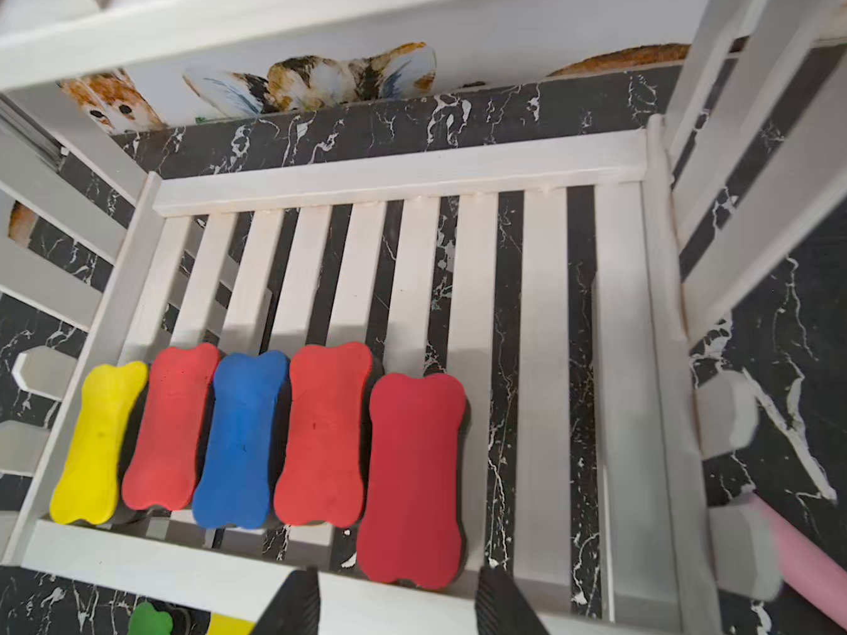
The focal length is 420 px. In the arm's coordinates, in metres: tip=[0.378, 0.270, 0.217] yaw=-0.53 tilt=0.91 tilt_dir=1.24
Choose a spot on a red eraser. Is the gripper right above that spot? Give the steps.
Red eraser: at (411, 539)
Spot straight below the gripper: (454, 579)
Error right in the image ≈ -0.015 m
Error up in the image ≈ 0.012 m
Image right, in the arm's axes = (cos(yaw), sin(yaw)) = (cos(-0.53), sin(-0.53)) = (0.863, -0.506)
Image up, in the arm's axes = (-sin(yaw), cos(yaw)) = (0.506, 0.863)
Move = error right * image right + error up * image up = -0.015 * (0.863, -0.506) + 0.012 * (0.506, 0.863) = (-0.007, 0.018) m
Target = tip + move = (0.378, 0.270) + (-0.007, 0.018) = (0.371, 0.288) m
Distance to move = sqrt((-0.007)^2 + 0.018^2) = 0.019 m
Lined up (within 0.02 m)? 0.019 < 0.02, so yes
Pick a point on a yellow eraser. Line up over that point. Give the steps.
Yellow eraser: at (88, 487)
Spot straight below the gripper: (454, 579)
Error right in the image ≈ -0.164 m
Error up in the image ≈ 0.031 m
Image right, in the arm's axes = (cos(yaw), sin(yaw)) = (cos(-0.53), sin(-0.53)) = (0.863, -0.506)
Image up, in the arm's axes = (-sin(yaw), cos(yaw)) = (0.506, 0.863)
Move = error right * image right + error up * image up = -0.164 * (0.863, -0.506) + 0.031 * (0.506, 0.863) = (-0.126, 0.110) m
Target = tip + move = (0.378, 0.270) + (-0.126, 0.110) = (0.252, 0.380) m
Distance to move = sqrt((-0.126)^2 + 0.110^2) = 0.167 m
Lined up before the move (within 0.02 m)? 0.167 >= 0.02, so no
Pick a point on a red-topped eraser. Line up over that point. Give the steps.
Red-topped eraser: at (318, 492)
Spot straight below the gripper: (454, 579)
Error right in the image ≈ -0.052 m
Error up in the image ≈ 0.027 m
Image right, in the arm's axes = (cos(yaw), sin(yaw)) = (cos(-0.53), sin(-0.53)) = (0.863, -0.506)
Image up, in the arm's axes = (-sin(yaw), cos(yaw)) = (0.506, 0.863)
Move = error right * image right + error up * image up = -0.052 * (0.863, -0.506) + 0.027 * (0.506, 0.863) = (-0.031, 0.050) m
Target = tip + move = (0.378, 0.270) + (-0.031, 0.050) = (0.347, 0.320) m
Distance to move = sqrt((-0.031)^2 + 0.050^2) = 0.059 m
Lined up before the move (within 0.02 m)? 0.059 >= 0.02, so no
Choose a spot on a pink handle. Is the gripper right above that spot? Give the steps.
Pink handle: at (813, 573)
Spot straight below the gripper: (454, 579)
Error right in the image ≈ 0.170 m
Error up in the image ≈ 0.000 m
Image right, in the arm's axes = (cos(yaw), sin(yaw)) = (cos(-0.53), sin(-0.53)) = (0.863, -0.506)
Image up, in the arm's axes = (-sin(yaw), cos(yaw)) = (0.506, 0.863)
Move = error right * image right + error up * image up = 0.170 * (0.863, -0.506) + 0.000 * (0.506, 0.863) = (0.147, -0.086) m
Target = tip + move = (0.378, 0.270) + (0.147, -0.086) = (0.525, 0.184) m
Distance to move = sqrt(0.147^2 + (-0.086)^2) = 0.170 m
Lined up (within 0.02 m)? 0.170 >= 0.02, so no
